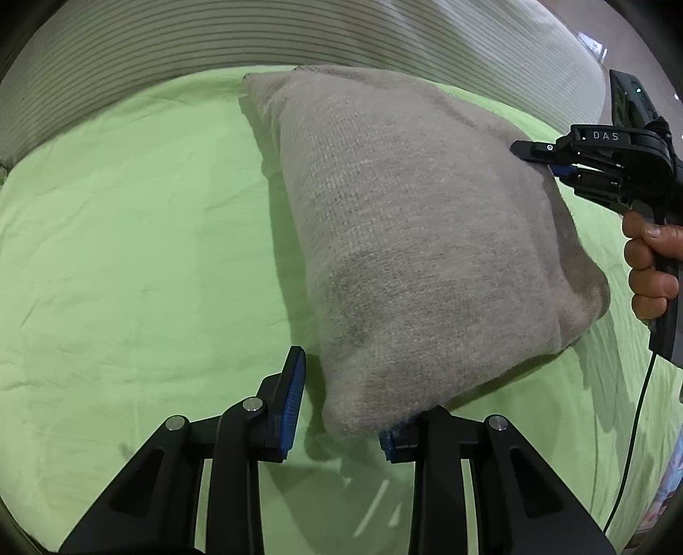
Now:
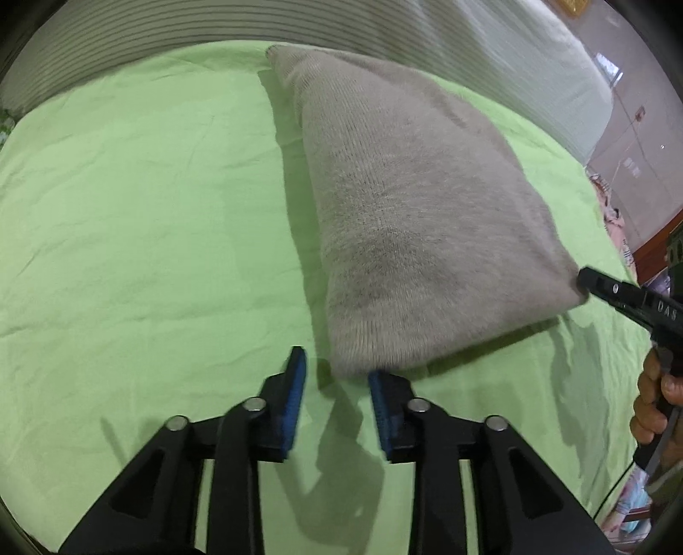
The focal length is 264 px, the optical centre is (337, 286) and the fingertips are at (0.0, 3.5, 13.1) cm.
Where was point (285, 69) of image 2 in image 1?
[264, 96]
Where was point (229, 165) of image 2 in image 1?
[210, 206]
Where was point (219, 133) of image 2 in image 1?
[199, 173]
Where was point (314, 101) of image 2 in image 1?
[289, 122]
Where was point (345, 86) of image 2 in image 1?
[320, 99]
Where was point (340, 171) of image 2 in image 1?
[310, 193]
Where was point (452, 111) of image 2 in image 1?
[454, 109]
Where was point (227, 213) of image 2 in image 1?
[211, 260]
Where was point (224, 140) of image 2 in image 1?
[205, 179]
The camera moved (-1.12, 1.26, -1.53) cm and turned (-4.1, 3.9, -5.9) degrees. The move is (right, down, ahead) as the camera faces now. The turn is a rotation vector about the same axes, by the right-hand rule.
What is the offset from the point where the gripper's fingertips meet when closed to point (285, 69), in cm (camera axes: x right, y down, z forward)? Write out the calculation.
Same point in image 1: (264, 96)
Lens distortion: large, but it mostly cancels out here
Without the rotation = (264, 96) rotated by (4.1, -3.9, 5.9) degrees = (262, 53)
Parallax in x = 262 - 285 = -23 px
Pixels from centre = 262 - 337 = -75 px
Depth = (focal length * move right - pixels from centre * move ahead) / parallax = (264 * (-1.12) - (-75) * (-1.53)) / (-23) = (-295.68 - 114.75) / (-23) = -410.43 / (-23) = 17.8 cm
Right of the camera: about -4.8 cm
Down from the camera: about -20.0 cm
Offset = (right, down, depth) - fingertips = (-4.8, -20.0, 17.8) - (0.0, 3.5, 13.1) = (-4.8, -23.5, 4.7) cm
Between the fingers? no
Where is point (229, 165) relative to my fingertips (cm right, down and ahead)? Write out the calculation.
Same point in image 1: (210, 206)
Lens distortion: large, but it mostly cancels out here
Without the rotation = (210, 206) rotated by (4.1, -3.9, 5.9) degrees = (194, 167)
Parallax in x = 194 - 229 = -35 px
Pixels from centre = 194 - 337 = -143 px
Depth = (focal length * move right - pixels from centre * move ahead) / parallax = (264 * (-1.12) - (-143) * (-1.53)) / (-35) = (-295.68 - 218.79) / (-35) = -514.47 / (-35) = 14.7 cm
Right of the camera: about -7.0 cm
Down from the camera: about -7.9 cm
Offset = (right, down, depth) - fingertips = (-7.0, -7.9, 14.7) - (0.0, 3.5, 13.1) = (-7.0, -11.4, 1.6) cm
Between the fingers? no
